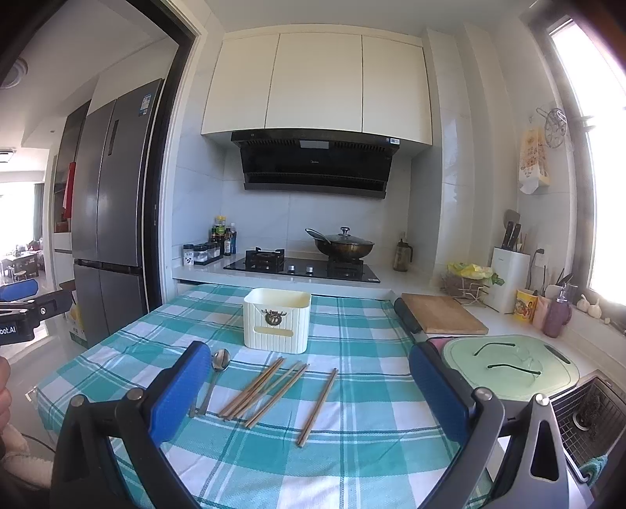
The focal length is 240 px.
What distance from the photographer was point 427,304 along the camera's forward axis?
0.73 metres

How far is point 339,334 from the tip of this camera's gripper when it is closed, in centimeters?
57.5

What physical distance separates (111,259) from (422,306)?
1.51 m

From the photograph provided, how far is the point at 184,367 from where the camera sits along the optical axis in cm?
8.5

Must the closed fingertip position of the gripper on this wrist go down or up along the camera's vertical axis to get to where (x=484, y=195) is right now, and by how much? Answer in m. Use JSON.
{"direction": "up", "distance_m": 0.376}

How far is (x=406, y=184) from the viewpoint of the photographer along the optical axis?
1.40 meters

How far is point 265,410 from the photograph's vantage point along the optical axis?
0.36 m

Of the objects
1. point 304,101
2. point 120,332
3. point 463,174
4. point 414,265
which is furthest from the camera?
point 414,265

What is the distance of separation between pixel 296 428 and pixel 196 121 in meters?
1.37

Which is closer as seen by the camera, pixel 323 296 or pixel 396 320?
pixel 396 320

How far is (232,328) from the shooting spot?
2.167ft

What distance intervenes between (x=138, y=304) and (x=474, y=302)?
1.60 metres

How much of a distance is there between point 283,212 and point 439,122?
3.527 ft

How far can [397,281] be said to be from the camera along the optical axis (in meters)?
1.10

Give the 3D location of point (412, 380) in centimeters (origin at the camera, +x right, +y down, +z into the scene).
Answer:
(22.9, 24.4, 45.8)

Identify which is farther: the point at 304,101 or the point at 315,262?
the point at 315,262

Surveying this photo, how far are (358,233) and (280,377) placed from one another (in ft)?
3.90

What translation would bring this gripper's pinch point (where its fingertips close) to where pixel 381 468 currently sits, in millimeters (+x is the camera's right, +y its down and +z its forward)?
(103, 247, 118)

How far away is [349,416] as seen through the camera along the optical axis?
0.36 metres

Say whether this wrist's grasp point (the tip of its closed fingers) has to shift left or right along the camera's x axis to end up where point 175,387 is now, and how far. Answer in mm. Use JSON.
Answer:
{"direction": "left", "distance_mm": 53}

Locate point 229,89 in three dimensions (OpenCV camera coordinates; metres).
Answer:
(-0.444, -1.014, 1.012)

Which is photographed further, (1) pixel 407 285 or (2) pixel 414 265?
(2) pixel 414 265

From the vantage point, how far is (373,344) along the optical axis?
2.050 feet

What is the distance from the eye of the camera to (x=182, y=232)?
1.09 metres

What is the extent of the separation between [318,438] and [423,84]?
1557mm

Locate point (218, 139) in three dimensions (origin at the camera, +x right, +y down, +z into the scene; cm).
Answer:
(-54.0, -77.6, 120.4)

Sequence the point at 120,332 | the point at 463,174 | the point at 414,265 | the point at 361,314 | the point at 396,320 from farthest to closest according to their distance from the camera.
the point at 414,265 → the point at 463,174 → the point at 361,314 → the point at 396,320 → the point at 120,332
